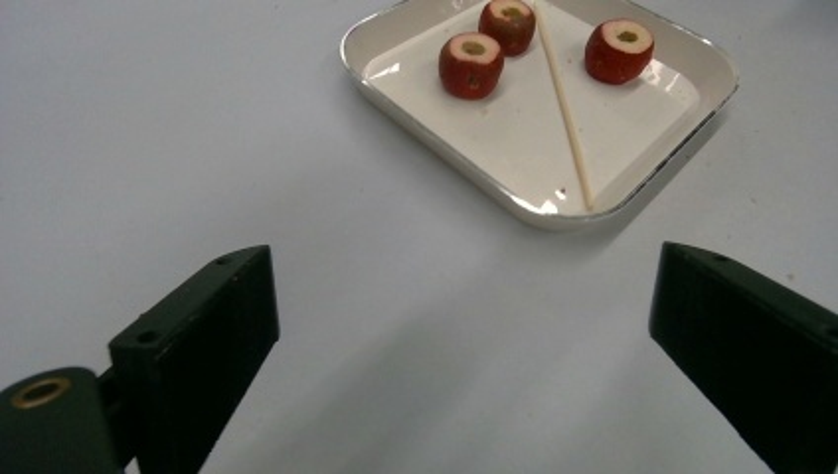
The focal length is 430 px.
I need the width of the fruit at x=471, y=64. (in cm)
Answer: Something like 2.9cm.
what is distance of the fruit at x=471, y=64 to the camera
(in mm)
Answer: 190mm or so.
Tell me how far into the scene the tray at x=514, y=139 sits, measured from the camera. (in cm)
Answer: Maybe 19.4cm.
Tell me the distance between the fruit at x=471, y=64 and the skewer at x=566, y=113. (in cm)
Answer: About 5.1cm.
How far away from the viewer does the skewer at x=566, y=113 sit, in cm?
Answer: The skewer at x=566, y=113 sits about 20.2cm away.
